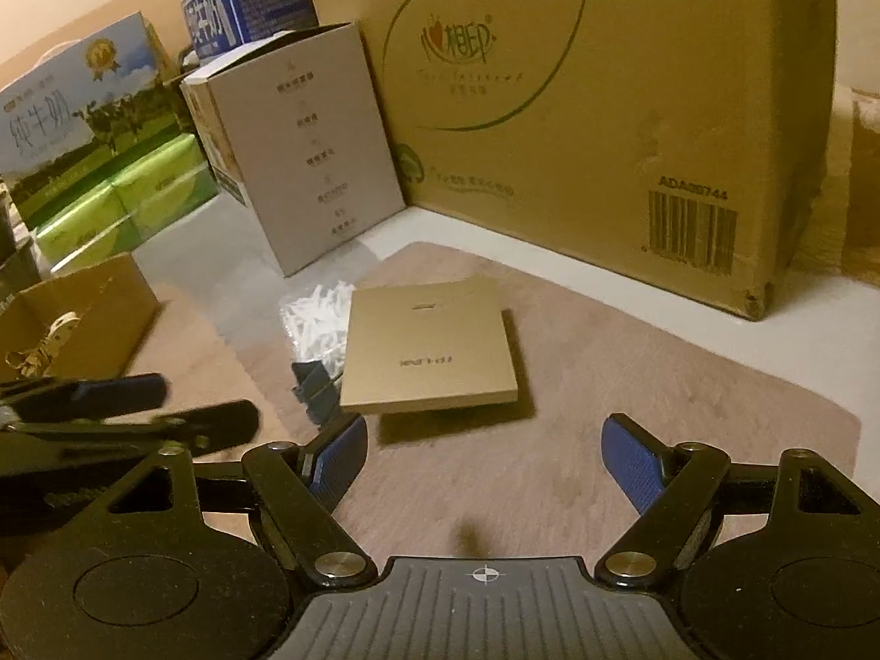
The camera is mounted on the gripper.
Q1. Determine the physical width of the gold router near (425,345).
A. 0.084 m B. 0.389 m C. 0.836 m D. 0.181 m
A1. A

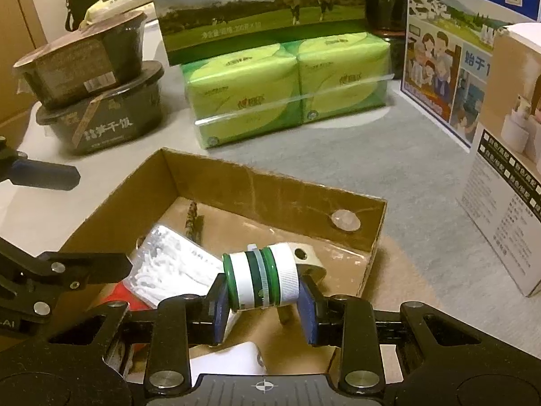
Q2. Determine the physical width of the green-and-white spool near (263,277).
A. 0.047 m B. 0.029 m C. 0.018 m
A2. B

